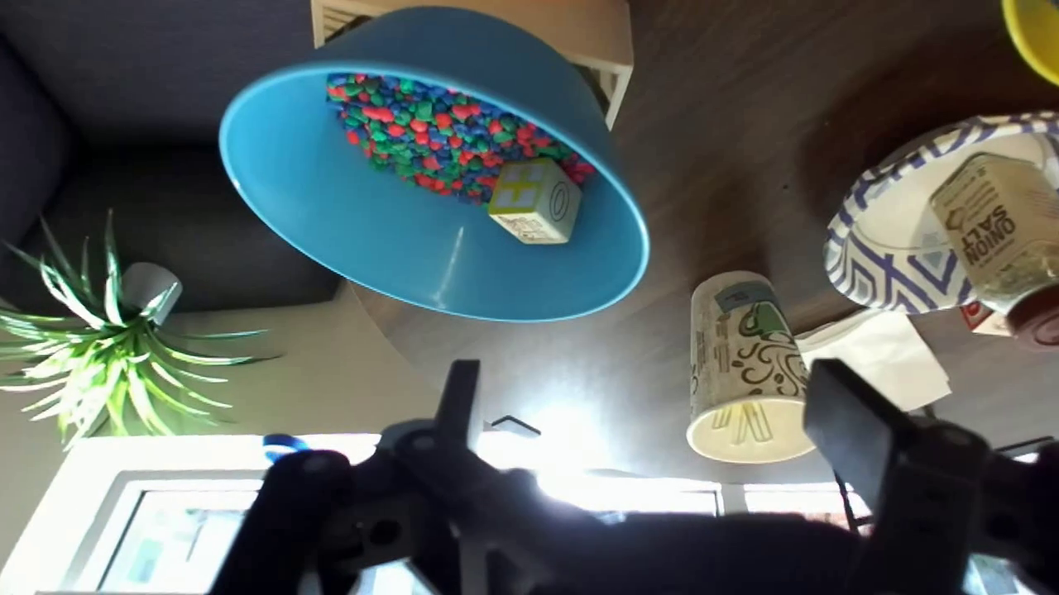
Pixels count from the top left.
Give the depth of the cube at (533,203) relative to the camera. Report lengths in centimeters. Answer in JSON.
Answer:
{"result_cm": 27.2}
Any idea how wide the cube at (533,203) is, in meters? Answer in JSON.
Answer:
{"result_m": 0.042}
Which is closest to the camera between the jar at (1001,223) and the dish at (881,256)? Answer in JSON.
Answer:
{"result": "jar"}
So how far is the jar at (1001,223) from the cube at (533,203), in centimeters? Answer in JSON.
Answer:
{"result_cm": 25.1}
